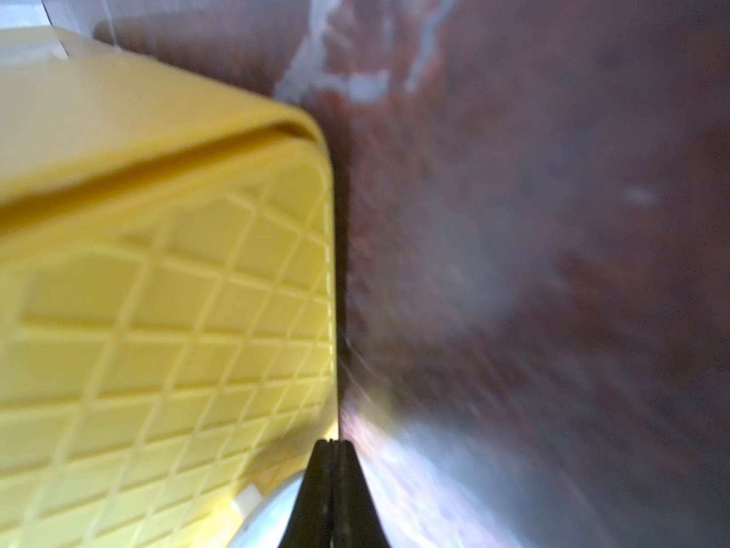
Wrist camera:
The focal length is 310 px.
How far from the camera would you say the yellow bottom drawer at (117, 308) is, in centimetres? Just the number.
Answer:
3.7
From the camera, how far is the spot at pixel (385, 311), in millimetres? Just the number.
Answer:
65
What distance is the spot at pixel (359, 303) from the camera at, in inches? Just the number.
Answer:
2.8
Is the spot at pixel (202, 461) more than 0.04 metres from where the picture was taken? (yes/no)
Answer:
Yes
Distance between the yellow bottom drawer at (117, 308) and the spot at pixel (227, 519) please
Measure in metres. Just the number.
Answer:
0.088
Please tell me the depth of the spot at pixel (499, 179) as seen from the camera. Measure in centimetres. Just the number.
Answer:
3.7
